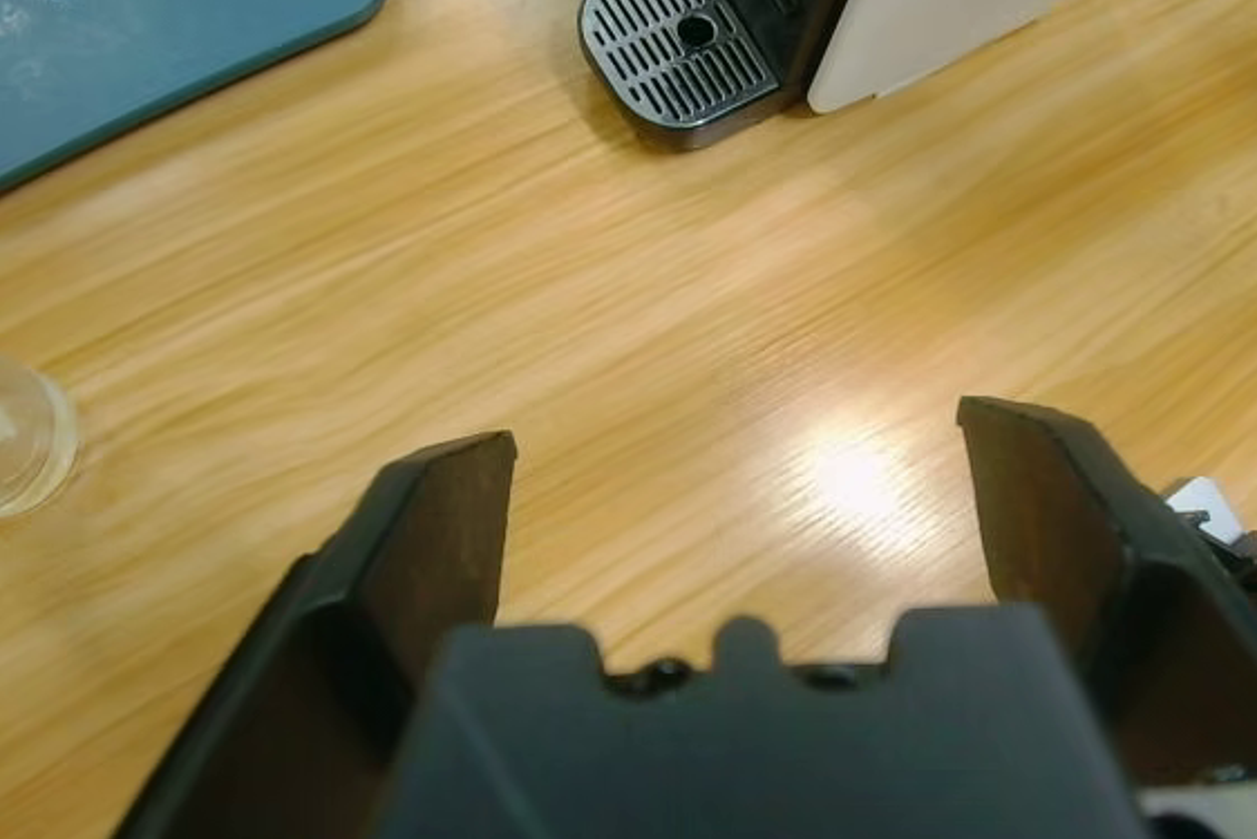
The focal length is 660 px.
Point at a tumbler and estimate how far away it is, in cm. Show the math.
Location: (23, 441)
Edges: (36, 372), (36, 506)
Size in pixels = 506 - 372 = 134 px
Actual size: about 5.6 cm
Distance from the camera = focal length * actual size / size in pixels = 660 * 5.6 / 134 = 27.6 cm
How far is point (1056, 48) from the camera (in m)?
0.392
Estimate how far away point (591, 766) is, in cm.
4.9
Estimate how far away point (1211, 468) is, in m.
0.379
